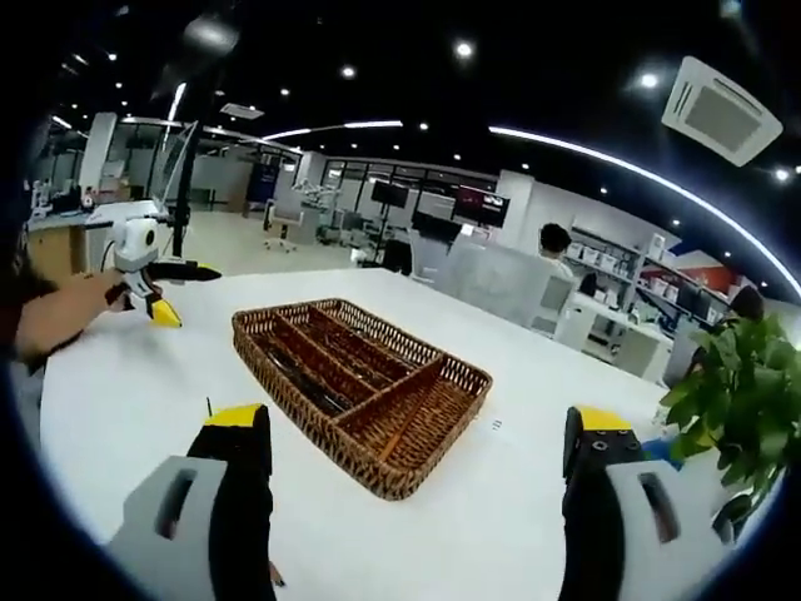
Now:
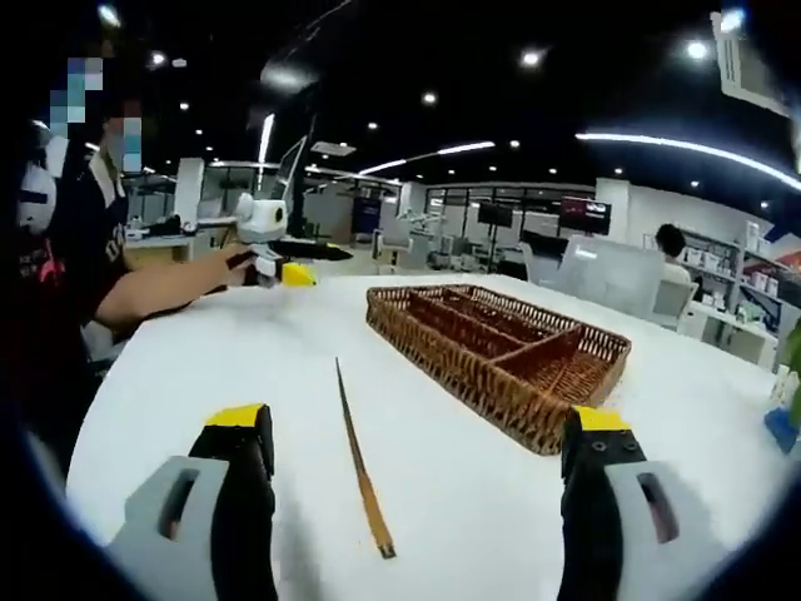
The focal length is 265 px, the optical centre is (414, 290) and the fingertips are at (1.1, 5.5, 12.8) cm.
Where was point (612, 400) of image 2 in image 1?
[468, 434]
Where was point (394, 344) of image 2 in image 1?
[258, 379]
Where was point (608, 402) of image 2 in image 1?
[463, 437]
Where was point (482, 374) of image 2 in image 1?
[329, 432]
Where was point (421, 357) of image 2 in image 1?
[281, 396]
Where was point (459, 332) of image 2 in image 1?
[318, 365]
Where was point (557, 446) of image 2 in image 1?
[402, 492]
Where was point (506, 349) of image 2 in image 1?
[357, 395]
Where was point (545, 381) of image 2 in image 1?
[397, 420]
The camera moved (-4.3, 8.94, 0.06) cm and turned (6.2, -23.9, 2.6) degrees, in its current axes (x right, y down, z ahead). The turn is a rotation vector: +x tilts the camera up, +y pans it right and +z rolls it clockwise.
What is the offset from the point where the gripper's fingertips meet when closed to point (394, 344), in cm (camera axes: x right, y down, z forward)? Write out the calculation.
Same point in image 1: (258, 379)
Lens distortion: too large to triangulate
Depth ≈ 34.4 cm
Right of the camera ≈ -2.6 cm
Down from the camera ≈ 7.2 cm
From the fingertips = (right, down, depth) - fingertips = (-2.6, 7.2, 34.4) - (1.1, 5.5, 12.8) = (-3.7, 1.7, 21.6) cm
Between the fingers? no
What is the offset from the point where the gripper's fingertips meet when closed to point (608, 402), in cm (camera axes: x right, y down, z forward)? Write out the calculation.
Same point in image 1: (463, 437)
Lens distortion: large, but it has little effect on this depth
Corrected for the turn = (463, 437) rotated by (-6.2, 23.9, -2.6) degrees = (616, 508)
Parallax in y = 508 - 402 = 106 px
Pixels from centre = 508 - 290 = 218 px
Depth = (focal length · move down - pixels from centre · move ahead) / parallax = (265 · 8.94 - 218 · 0.06) / 106 = (2369.1 - 13.08) / 106 = 2356.02 / 106 = 22.2 cm
Right of the camera ≈ 22.2 cm
Down from the camera ≈ 12.8 cm
From the fingertips = (right, down, depth) - fingertips = (22.2, 12.8, 22.2) - (1.1, 5.5, 12.8) = (21.1, 7.3, 9.4) cm
Between the fingers? no
